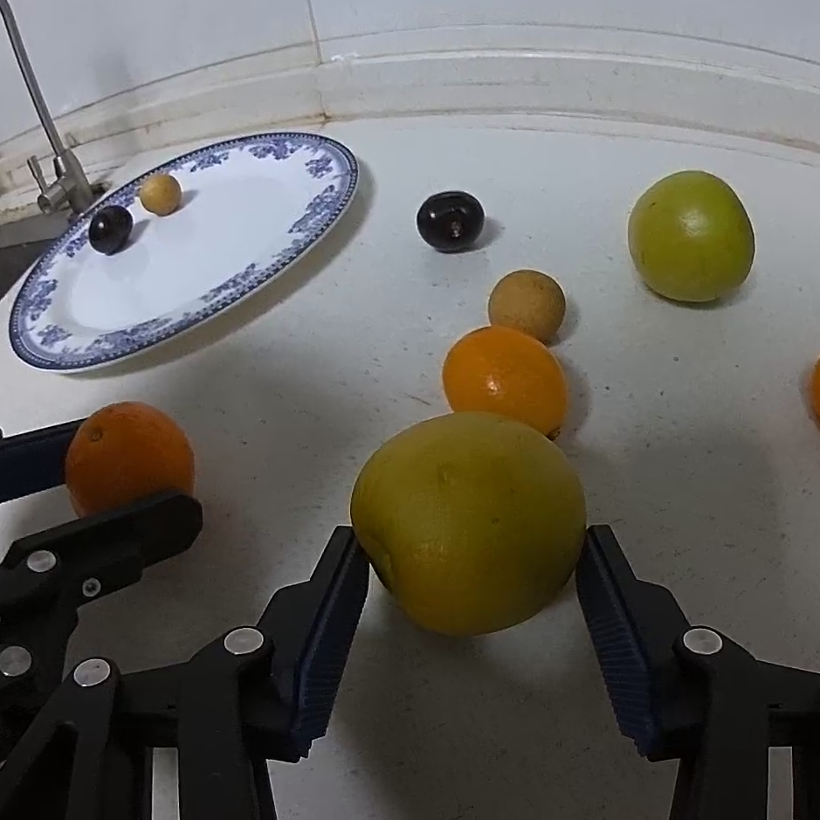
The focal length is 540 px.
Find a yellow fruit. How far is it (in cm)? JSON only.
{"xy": [465, 511], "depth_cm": 9.7}
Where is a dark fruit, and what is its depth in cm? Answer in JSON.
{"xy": [451, 219], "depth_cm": 21.5}
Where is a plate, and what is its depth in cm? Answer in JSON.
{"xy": [257, 196], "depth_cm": 28.3}
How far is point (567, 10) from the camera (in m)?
0.285
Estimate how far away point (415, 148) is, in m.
0.311
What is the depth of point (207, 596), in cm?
13.6
